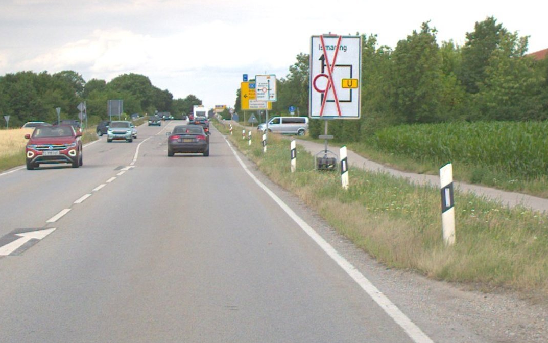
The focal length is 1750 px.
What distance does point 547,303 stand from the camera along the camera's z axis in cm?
1380

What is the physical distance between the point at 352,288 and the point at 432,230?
389 centimetres

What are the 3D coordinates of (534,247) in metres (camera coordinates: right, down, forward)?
(2.49, 0.72, 16.83)

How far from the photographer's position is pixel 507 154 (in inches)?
2098

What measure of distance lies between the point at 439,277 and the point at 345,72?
85.9 feet

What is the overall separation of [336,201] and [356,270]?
11.5m

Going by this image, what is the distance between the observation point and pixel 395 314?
13759 millimetres

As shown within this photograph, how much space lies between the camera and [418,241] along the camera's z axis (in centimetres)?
1864

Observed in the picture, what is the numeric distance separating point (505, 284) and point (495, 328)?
2.21 meters

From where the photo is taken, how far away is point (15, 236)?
22.8 meters

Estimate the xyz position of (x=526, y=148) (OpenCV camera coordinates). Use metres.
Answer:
(7.22, -0.65, 50.30)

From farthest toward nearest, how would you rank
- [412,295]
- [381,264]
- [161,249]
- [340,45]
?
1. [340,45]
2. [161,249]
3. [381,264]
4. [412,295]

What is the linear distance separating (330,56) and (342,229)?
18617 millimetres

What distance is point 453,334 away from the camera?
12.5m

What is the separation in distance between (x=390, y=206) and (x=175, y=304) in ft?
34.3

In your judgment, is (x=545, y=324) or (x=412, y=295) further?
(x=412, y=295)

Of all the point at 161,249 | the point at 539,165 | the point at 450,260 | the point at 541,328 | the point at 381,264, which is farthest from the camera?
the point at 539,165

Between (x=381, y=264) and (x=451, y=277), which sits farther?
(x=381, y=264)

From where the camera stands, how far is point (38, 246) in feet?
67.3

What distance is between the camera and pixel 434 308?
46.6ft

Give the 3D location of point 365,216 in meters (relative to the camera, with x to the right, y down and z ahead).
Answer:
(1.27, 0.62, 24.21)

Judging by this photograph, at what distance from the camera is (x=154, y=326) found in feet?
42.0

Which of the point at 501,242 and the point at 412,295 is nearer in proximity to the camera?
the point at 412,295
